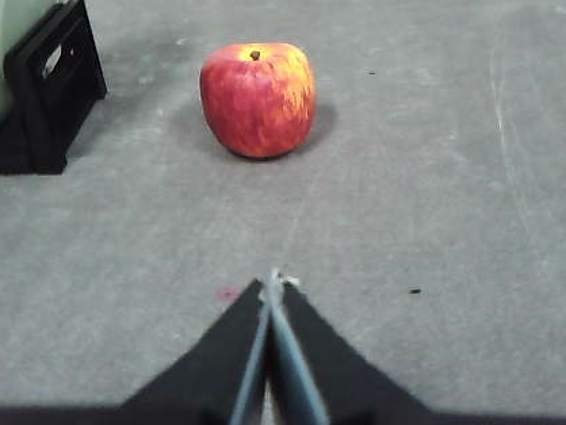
the apple lateral position vs fingertips ... 0.013 meters to the left
the apple forward offset from the jaw tips along the gripper's axis ... 0.248 meters
